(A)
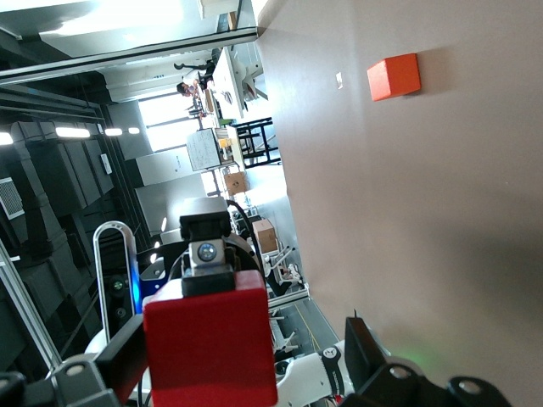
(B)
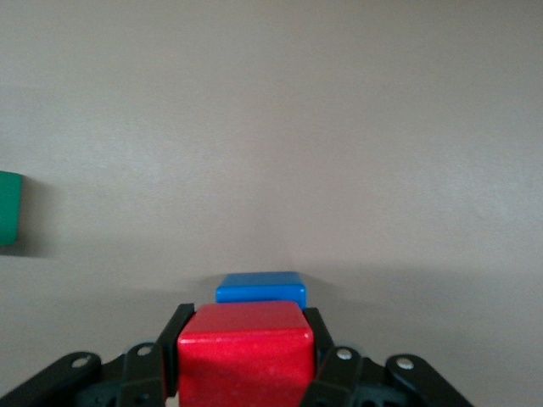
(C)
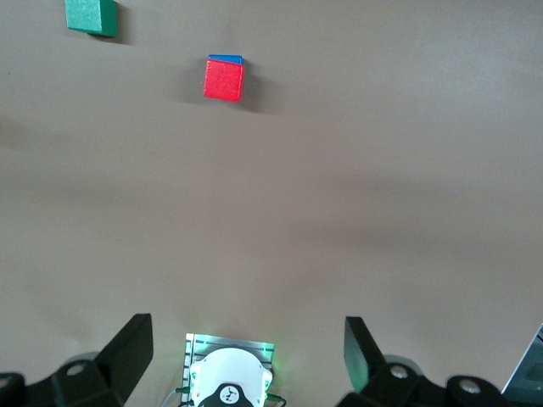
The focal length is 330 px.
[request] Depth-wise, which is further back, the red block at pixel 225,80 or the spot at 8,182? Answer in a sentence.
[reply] Checking the red block at pixel 225,80 against the spot at 8,182, the farther from the camera turns out to be the spot at 8,182.
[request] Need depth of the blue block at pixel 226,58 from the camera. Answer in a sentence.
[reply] Along the camera's viewing axis, the blue block at pixel 226,58 is 483 mm out.
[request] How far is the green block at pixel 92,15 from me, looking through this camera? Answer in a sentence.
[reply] In this image, the depth of the green block at pixel 92,15 is roughly 458 mm.
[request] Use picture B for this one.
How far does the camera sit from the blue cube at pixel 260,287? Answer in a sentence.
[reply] The distance between the camera and the blue cube at pixel 260,287 comes out to 185 mm.
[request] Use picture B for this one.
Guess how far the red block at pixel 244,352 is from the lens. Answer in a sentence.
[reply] The red block at pixel 244,352 appears at a camera distance of 125 mm.
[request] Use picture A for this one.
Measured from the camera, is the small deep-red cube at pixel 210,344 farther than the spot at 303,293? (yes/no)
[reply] no
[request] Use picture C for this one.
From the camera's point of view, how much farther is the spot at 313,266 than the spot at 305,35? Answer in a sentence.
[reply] The spot at 313,266 sits deeper in the scene than the spot at 305,35, by 150 mm.
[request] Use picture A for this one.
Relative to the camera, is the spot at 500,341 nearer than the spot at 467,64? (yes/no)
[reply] no
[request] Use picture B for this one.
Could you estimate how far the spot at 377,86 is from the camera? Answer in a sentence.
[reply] Along the camera's viewing axis, the spot at 377,86 is 235 mm out.
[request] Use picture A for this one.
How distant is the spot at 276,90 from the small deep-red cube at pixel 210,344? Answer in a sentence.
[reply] The spot at 276,90 lies at a distance from the small deep-red cube at pixel 210,344 of about 1132 mm.
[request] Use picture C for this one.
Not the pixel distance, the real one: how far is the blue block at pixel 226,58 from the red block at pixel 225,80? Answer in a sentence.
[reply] The estimated distance from the red block at pixel 225,80 to the blue block at pixel 226,58 is 43 mm.
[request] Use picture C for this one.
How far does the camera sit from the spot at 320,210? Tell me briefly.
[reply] The depth of the spot at 320,210 is 622 mm.
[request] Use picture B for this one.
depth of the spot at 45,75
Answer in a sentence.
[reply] The photo places the spot at 45,75 at a depth of 233 mm.
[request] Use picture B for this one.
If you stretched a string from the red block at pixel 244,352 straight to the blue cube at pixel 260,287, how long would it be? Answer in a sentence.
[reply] The vector from the red block at pixel 244,352 to the blue cube at pixel 260,287 has a length of 61 mm.
